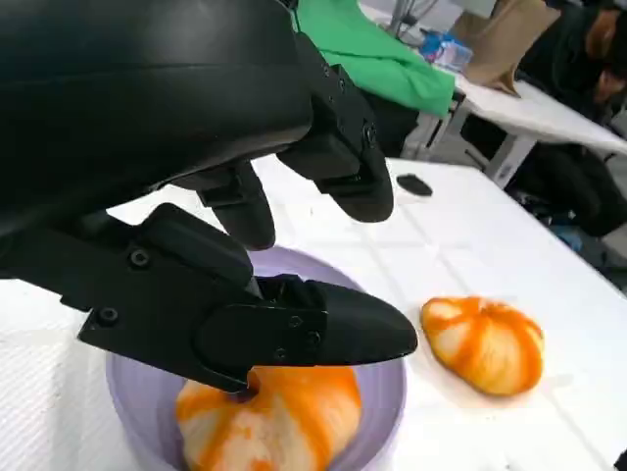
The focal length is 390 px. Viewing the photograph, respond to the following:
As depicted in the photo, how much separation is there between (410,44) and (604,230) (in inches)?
39.66

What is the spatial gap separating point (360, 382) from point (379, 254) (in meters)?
0.172

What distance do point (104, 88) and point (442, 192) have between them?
59.0 cm

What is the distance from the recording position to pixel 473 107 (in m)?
0.888

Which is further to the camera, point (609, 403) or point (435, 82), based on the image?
point (435, 82)

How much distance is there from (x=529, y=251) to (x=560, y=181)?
109.7cm

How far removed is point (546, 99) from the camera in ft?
4.072

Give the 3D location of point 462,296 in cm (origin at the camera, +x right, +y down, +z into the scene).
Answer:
(15.2, 6.3, 40.6)

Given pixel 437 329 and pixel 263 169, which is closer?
pixel 437 329

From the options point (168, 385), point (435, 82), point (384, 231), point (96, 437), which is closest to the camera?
point (96, 437)

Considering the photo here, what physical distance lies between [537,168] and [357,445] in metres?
1.530

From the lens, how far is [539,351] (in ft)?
1.020

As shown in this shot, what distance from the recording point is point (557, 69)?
1293 millimetres

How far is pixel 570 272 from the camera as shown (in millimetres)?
517

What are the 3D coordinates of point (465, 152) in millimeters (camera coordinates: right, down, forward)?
(667, -383, 1744)

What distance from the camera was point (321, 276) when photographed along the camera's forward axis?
337mm

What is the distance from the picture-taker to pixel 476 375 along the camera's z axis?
0.301m

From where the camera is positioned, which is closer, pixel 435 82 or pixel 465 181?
pixel 465 181

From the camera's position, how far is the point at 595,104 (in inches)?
49.22

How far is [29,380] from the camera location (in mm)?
225

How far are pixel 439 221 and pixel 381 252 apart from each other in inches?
5.48

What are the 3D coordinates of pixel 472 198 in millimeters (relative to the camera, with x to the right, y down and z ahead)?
(246, -61, 616)

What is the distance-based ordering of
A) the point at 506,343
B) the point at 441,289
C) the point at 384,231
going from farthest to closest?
the point at 384,231, the point at 441,289, the point at 506,343
